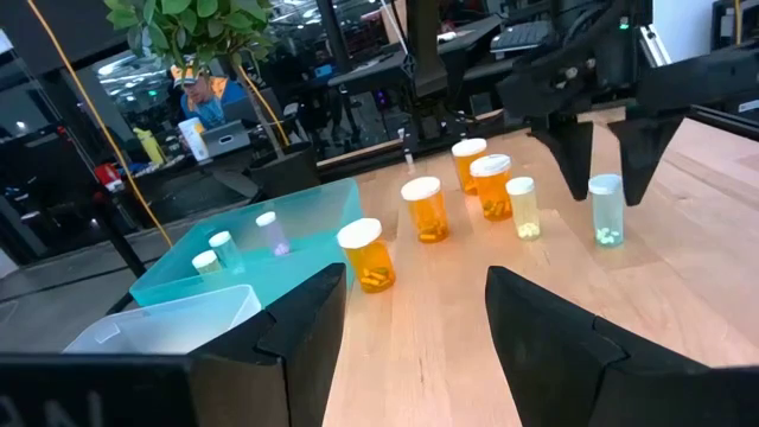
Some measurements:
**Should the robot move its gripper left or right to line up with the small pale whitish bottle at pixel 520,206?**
right

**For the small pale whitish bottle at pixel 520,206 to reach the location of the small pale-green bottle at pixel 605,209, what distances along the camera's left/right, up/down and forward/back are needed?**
59 mm to the right; 3 mm down; 42 mm back

